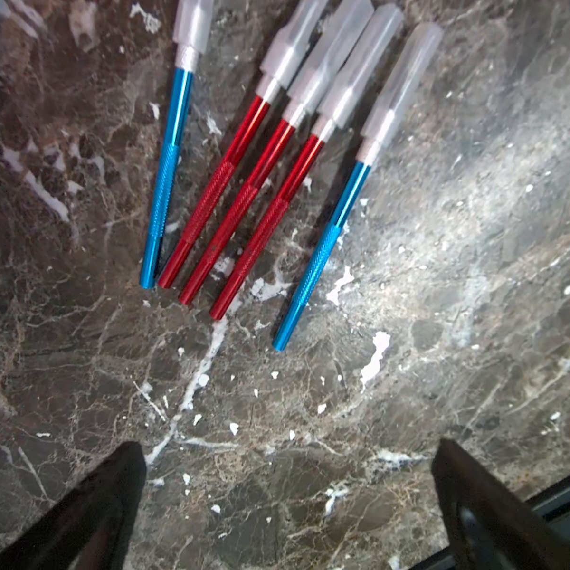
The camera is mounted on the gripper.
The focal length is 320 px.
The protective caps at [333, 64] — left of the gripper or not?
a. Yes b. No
b
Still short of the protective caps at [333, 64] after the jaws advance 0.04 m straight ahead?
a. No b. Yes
b
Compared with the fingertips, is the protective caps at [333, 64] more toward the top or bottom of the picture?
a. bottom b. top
b
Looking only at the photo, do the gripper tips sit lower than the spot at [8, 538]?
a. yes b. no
b
